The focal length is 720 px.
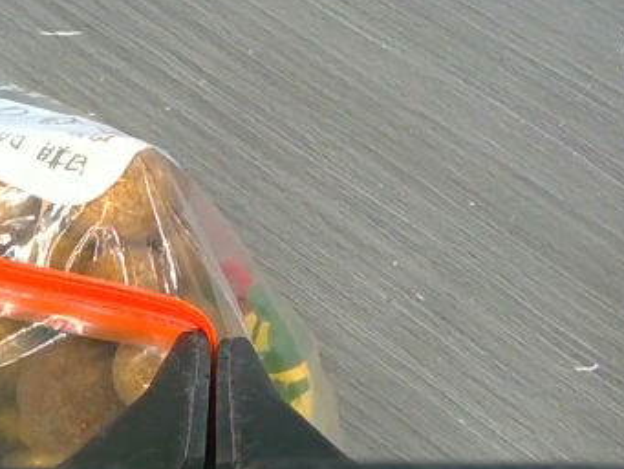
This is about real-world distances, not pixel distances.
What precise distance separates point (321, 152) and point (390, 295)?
3.52 inches

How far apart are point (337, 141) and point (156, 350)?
27.4cm

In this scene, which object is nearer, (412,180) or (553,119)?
(412,180)

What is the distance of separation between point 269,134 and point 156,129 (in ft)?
0.208

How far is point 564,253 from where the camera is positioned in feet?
1.307

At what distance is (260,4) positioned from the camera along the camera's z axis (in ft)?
1.458

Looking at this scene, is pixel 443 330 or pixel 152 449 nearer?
pixel 152 449

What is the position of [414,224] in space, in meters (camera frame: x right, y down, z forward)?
(0.054, -0.005, 0.393)

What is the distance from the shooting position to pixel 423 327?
369 mm

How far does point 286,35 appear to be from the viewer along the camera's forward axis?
1.432ft

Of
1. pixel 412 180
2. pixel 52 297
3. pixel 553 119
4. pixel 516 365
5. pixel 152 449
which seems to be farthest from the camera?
pixel 553 119

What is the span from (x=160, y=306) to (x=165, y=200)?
1.37 inches

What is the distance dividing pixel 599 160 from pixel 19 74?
0.333 meters

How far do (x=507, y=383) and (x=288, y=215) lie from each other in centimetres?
13.9

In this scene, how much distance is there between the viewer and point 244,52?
0.427 metres

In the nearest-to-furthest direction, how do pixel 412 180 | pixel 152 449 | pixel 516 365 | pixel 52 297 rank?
pixel 152 449 → pixel 52 297 → pixel 516 365 → pixel 412 180

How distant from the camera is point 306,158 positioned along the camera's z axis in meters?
0.402

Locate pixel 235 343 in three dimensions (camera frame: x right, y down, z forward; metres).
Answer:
(-0.015, 0.021, 0.136)

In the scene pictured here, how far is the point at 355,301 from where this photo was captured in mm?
370

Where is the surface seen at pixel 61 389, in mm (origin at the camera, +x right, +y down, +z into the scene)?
(-58, 36, 159)

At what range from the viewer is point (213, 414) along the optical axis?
101 mm

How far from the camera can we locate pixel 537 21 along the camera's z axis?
467 mm

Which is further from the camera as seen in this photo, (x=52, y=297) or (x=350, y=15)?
(x=350, y=15)
